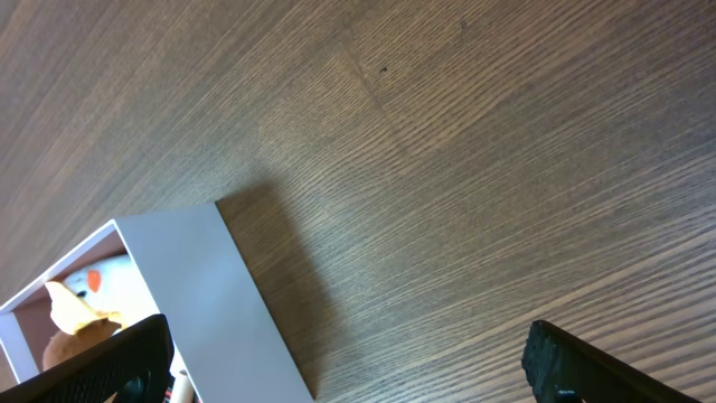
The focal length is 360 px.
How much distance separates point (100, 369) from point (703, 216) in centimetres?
26.9

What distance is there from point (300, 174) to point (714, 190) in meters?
0.250

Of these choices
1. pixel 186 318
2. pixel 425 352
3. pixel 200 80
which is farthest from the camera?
pixel 200 80

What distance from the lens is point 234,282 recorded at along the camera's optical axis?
0.290 meters

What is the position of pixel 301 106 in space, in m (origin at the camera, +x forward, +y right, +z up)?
(0.273, -0.040, 0.070)

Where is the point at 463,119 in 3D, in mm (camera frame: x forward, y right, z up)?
(233, 70, 52)

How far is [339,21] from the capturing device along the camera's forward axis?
10.05 inches

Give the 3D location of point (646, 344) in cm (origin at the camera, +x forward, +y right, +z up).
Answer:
(21.1, 17.1, -8.4)

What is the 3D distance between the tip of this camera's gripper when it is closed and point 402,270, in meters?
0.169

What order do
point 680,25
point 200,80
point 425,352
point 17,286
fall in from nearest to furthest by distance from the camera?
point 680,25
point 425,352
point 200,80
point 17,286

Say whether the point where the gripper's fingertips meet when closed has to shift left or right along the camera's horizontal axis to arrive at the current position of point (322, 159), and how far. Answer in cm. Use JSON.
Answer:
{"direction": "left", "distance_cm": 2.4}

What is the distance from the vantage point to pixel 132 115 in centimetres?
33.8

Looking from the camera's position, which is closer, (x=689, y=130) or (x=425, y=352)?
(x=689, y=130)

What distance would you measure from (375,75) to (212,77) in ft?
0.468

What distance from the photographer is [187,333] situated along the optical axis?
23.5 centimetres

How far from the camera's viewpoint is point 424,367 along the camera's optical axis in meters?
0.262

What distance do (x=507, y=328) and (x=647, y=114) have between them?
150 mm

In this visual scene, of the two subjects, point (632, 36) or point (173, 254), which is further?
point (173, 254)

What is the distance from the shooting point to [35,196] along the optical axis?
16.01 inches

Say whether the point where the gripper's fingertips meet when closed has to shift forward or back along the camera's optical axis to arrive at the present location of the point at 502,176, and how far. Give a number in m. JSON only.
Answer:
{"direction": "forward", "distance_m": 0.134}

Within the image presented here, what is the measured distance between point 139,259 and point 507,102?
0.253 m

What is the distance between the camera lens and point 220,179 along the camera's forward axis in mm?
309

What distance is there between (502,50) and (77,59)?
1.288 ft

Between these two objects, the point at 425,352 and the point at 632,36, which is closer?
the point at 632,36

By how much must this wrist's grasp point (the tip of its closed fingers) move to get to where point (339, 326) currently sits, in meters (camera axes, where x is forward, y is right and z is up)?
(0.188, -0.012, -0.064)

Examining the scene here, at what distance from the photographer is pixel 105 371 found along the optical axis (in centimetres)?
6.9

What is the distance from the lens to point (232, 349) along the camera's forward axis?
257 millimetres
